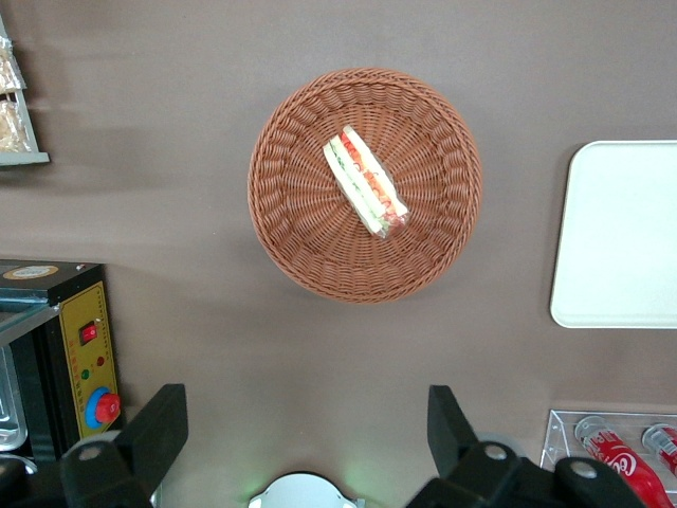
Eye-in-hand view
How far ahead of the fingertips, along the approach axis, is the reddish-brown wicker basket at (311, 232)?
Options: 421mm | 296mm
421mm

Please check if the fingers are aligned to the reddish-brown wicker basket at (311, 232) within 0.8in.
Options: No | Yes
No

